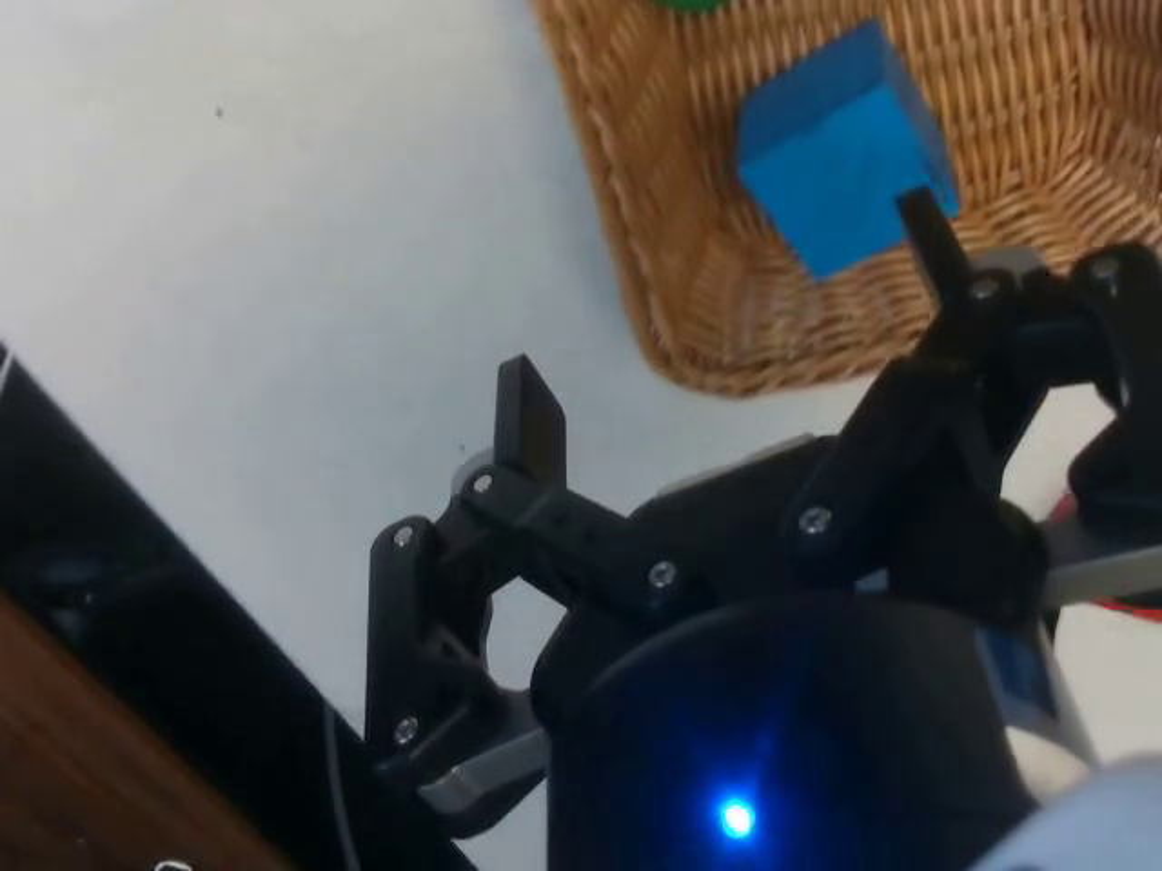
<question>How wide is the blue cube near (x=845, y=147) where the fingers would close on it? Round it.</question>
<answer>It measures about 6 centimetres.</answer>
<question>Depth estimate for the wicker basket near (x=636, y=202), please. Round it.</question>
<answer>Approximately 35 centimetres.</answer>
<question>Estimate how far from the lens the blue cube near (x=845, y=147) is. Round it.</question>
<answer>It's roughly 33 centimetres from the lens.</answer>
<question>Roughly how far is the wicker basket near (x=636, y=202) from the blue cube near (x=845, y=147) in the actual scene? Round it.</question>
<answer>roughly 7 centimetres</answer>
